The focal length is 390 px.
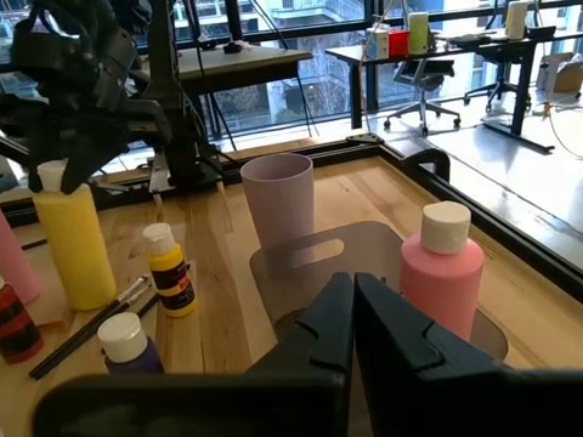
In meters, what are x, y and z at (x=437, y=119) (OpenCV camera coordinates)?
(1.411, -0.953, 3.682)

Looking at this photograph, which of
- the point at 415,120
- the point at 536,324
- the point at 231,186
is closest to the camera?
the point at 536,324

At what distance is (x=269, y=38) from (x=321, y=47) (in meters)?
0.480

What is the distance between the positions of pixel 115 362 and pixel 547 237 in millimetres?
2146

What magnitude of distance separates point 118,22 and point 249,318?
0.357m

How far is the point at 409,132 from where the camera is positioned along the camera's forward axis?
345.7cm

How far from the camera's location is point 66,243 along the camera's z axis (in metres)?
0.411

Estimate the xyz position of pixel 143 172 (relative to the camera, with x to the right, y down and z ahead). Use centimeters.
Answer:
(-29.2, -9.1, 80.5)

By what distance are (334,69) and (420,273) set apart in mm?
3617

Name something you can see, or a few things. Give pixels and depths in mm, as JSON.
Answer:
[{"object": "tall yellow paint bottle", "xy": [75, 237], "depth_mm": 414}]

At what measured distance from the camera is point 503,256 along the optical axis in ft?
1.459

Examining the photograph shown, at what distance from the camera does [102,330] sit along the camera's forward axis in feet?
0.891

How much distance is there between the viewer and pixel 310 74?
11.656ft

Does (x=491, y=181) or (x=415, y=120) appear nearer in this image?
(x=491, y=181)

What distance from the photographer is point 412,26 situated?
2180 mm

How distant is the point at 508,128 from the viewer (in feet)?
10.520

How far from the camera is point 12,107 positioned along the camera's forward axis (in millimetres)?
409

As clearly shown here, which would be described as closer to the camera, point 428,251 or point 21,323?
point 428,251
